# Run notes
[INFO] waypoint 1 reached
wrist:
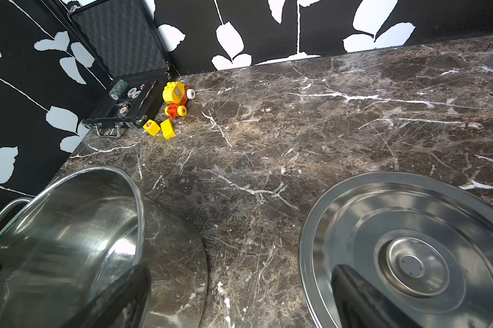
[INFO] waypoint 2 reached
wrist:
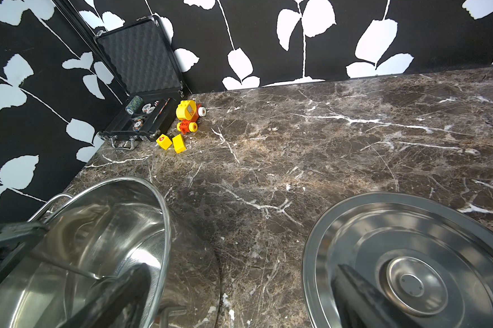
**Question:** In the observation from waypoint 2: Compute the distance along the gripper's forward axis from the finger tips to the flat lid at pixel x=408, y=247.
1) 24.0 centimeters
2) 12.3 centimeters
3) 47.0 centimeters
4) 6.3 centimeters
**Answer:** 2) 12.3 centimeters

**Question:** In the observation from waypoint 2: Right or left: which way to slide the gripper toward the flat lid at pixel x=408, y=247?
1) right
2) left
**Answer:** 1) right

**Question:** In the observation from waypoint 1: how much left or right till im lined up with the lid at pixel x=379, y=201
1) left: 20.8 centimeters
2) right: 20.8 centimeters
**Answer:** 2) right: 20.8 centimeters

